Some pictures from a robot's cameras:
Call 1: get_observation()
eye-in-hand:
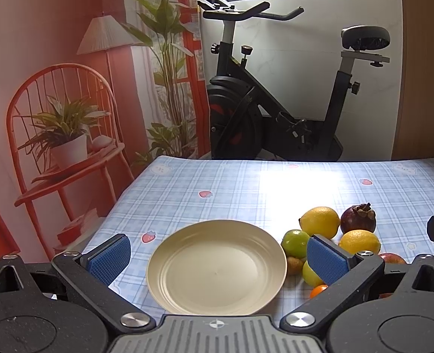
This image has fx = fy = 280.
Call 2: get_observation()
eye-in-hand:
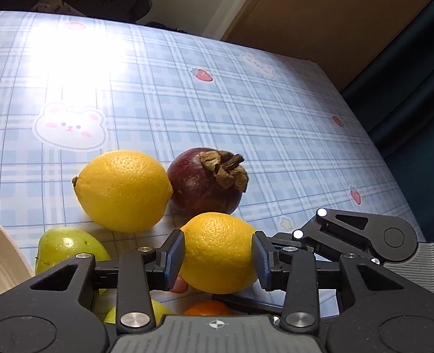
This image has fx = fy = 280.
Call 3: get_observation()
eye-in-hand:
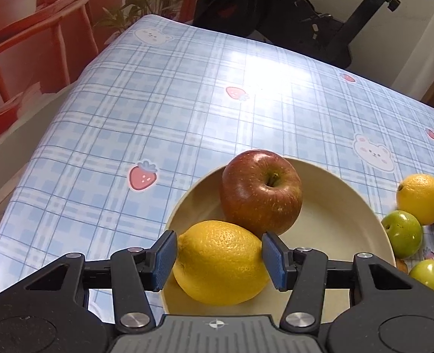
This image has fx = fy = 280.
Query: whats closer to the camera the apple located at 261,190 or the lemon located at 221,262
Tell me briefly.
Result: Pretty sure it's the lemon.
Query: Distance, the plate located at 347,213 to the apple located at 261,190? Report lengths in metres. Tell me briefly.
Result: About 0.109 metres apart.
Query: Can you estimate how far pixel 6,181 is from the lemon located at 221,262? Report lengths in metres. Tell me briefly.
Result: Estimated: 0.782 metres.
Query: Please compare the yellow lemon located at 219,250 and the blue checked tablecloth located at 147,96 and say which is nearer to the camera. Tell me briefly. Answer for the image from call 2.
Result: The yellow lemon, it seems.
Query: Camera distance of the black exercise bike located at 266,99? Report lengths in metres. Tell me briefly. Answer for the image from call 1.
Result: Somewhere near 1.256 metres.
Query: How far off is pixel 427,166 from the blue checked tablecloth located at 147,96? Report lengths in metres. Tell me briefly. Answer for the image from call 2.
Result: ~0.545 metres
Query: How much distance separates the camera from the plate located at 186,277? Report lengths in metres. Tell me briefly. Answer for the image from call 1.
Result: Roughly 0.392 metres.
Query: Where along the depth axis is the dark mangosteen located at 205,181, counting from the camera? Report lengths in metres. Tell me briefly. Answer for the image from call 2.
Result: Estimated at 0.194 metres.
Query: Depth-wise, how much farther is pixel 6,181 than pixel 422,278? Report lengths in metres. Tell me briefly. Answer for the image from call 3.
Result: About 0.449 metres.
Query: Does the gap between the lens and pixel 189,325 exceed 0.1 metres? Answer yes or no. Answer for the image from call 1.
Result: no
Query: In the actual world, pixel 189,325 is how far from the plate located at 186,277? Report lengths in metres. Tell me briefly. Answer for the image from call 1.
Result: Roughly 0.353 metres in a straight line.
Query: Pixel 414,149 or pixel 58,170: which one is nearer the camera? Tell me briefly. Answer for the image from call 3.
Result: Pixel 58,170, by the look of it.
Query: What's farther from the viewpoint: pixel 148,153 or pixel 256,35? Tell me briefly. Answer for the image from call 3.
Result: Pixel 256,35 is farther.
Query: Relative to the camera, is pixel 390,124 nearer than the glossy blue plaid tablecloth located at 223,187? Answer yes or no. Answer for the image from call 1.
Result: no
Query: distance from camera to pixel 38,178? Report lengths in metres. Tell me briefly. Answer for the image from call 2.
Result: 0.178 metres from the camera.
